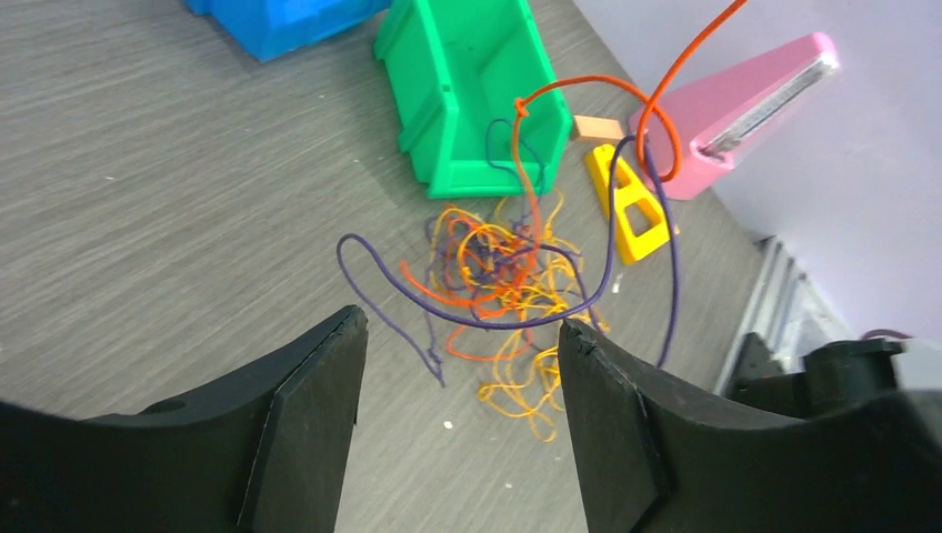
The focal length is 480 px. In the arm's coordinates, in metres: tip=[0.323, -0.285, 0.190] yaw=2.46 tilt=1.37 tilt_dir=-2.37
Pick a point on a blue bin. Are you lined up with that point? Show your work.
Blue bin: pixel (272, 27)
Where the gripper would land, going straight down: (316, 412)
Offset right in the picture ≈ -0.075 m
Offset up in the picture ≈ 0.223 m
Picture right, in the arm's axes = (cos(yaw), sin(yaw)) = (cos(2.46), sin(2.46)) = (-0.777, 0.630)
Picture up, in the arm's axes = (-sin(yaw), cos(yaw)) = (-0.630, -0.777)
Move = offset right · picture right + offset up · picture up = -0.075 · (-0.777, 0.630) + 0.223 · (-0.630, -0.777) = (-0.082, -0.221) m
New position = tip + move = (0.323, -0.285) + (-0.082, -0.221) = (0.241, -0.506) m
Length of the move = √((-0.082)² + (-0.221)²) = 0.236 m
Lined up (within 0.02 m)? 0.236 ≥ 0.02, so no
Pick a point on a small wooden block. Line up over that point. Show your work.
Small wooden block: pixel (593, 130)
Where the gripper would land, going straight down: (316, 412)
Offset right in the picture ≈ 0.251 m
Offset up in the picture ≈ 0.319 m
Picture right, in the arm's axes = (cos(yaw), sin(yaw)) = (cos(2.46), sin(2.46)) = (-0.777, 0.630)
Picture up, in the arm's axes = (-sin(yaw), cos(yaw)) = (-0.630, -0.777)
Move = offset right · picture right + offset up · picture up = 0.251 · (-0.777, 0.630) + 0.319 · (-0.630, -0.777) = (-0.396, -0.090) m
New position = tip + move = (0.323, -0.285) + (-0.396, -0.090) = (-0.073, -0.375) m
Length of the move = √((-0.396)² + (-0.090)²) = 0.406 m
Already lined up (within 0.02 m)? 0.406 ≥ 0.02, so no
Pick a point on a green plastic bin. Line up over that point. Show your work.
Green plastic bin: pixel (459, 49)
Where the gripper would land, going straight down: (316, 412)
Offset right in the picture ≈ 0.082 m
Offset up in the picture ≈ 0.339 m
Picture right, in the arm's axes = (cos(yaw), sin(yaw)) = (cos(2.46), sin(2.46)) = (-0.777, 0.630)
Picture up, in the arm's axes = (-sin(yaw), cos(yaw)) = (-0.630, -0.777)
Move = offset right · picture right + offset up · picture up = 0.082 · (-0.777, 0.630) + 0.339 · (-0.630, -0.777) = (-0.277, -0.212) m
New position = tip + move = (0.323, -0.285) + (-0.277, -0.212) = (0.046, -0.497) m
Length of the move = √((-0.277)² + (-0.212)²) = 0.349 m
Already lined up (within 0.02 m)? 0.349 ≥ 0.02, so no
